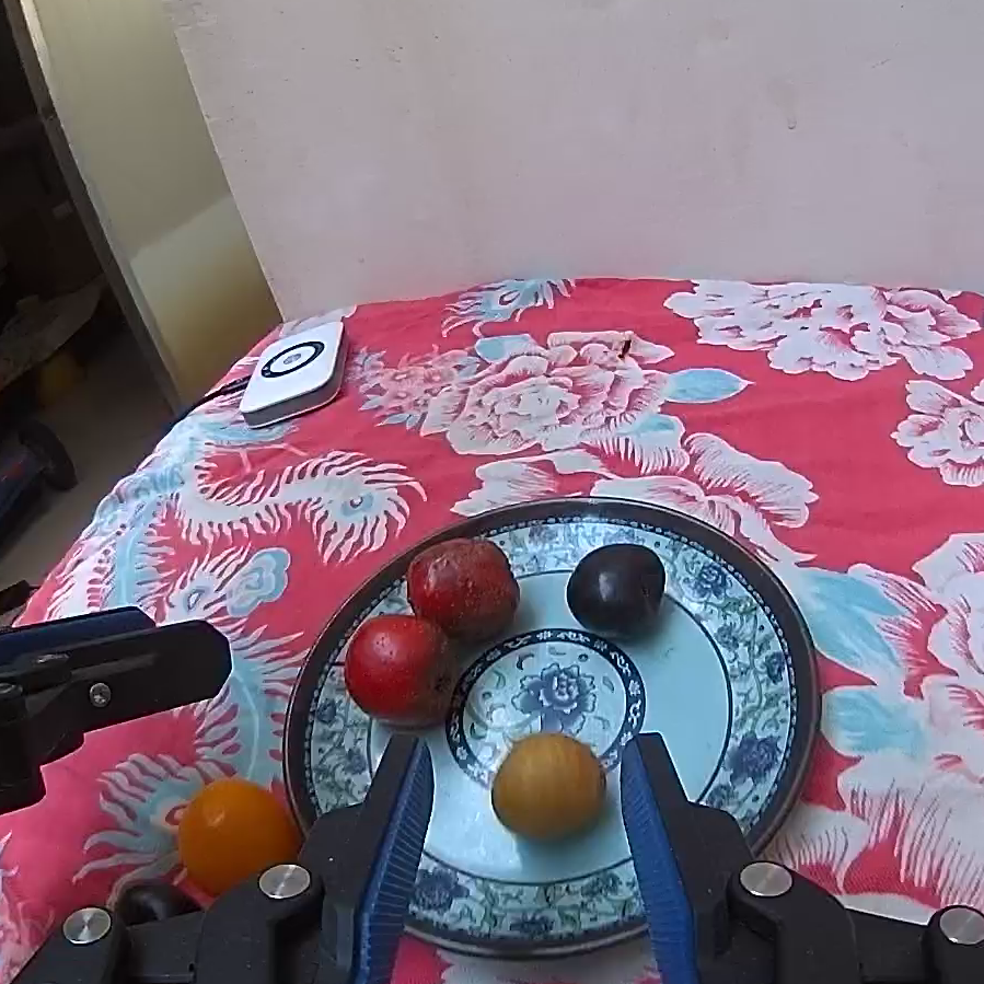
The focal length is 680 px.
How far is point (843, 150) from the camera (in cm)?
28.5
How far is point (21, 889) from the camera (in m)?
0.17
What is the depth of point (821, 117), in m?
0.28
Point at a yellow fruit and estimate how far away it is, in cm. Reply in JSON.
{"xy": [548, 784], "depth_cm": 14.5}
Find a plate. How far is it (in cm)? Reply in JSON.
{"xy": [760, 612], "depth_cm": 18.4}
